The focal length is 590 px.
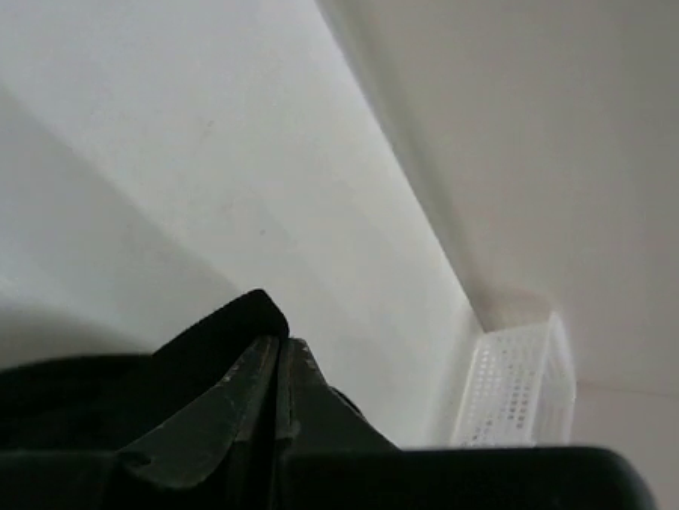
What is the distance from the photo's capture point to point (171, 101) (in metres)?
0.372

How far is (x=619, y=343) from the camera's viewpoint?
85.1cm

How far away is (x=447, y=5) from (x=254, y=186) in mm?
235

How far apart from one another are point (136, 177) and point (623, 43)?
1.301 ft

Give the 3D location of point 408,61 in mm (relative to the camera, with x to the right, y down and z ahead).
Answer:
(65, -184, 577)

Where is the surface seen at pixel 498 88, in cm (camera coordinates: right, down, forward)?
(14.7, -15.5, 56.7)

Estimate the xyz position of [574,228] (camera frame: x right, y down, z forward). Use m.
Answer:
(0.265, -0.029, 0.688)

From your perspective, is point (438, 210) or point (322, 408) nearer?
point (322, 408)

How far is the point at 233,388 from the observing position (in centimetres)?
10.4

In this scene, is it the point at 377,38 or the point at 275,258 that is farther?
the point at 377,38

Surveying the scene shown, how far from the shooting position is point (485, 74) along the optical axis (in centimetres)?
55.9

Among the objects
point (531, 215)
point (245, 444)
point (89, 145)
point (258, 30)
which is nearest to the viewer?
point (245, 444)

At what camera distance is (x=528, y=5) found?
492mm

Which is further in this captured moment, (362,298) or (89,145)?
(362,298)

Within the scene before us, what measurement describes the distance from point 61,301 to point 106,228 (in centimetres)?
5.0

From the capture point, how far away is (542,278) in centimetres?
78.6

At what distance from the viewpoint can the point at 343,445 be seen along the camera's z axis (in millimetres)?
78

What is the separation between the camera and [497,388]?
0.804 meters

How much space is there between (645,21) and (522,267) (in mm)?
363

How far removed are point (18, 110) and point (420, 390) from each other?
1.764ft

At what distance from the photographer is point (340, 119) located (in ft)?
1.777

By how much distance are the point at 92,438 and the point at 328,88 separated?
1.184 ft

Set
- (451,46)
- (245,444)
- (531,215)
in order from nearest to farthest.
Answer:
1. (245,444)
2. (451,46)
3. (531,215)
